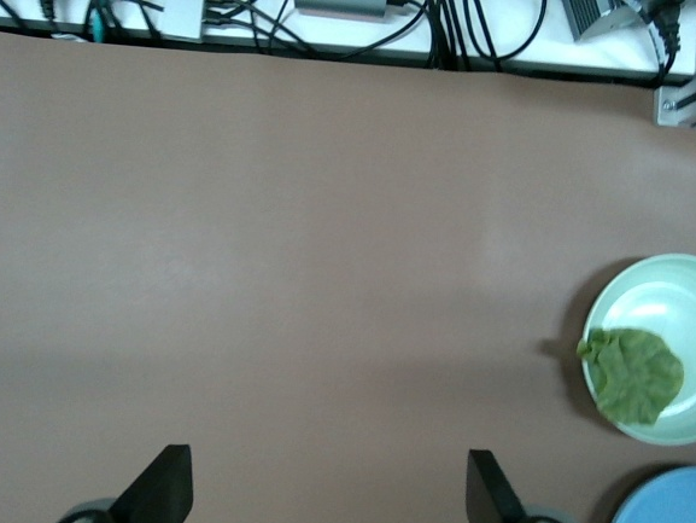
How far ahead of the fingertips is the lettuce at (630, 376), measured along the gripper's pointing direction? Roughly 32.2 centimetres
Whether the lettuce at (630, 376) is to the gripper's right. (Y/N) Y
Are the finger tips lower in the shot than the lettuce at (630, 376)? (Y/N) Y
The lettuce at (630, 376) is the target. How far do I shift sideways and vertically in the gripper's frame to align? 29.5 centimetres right / 5.1 centimetres down
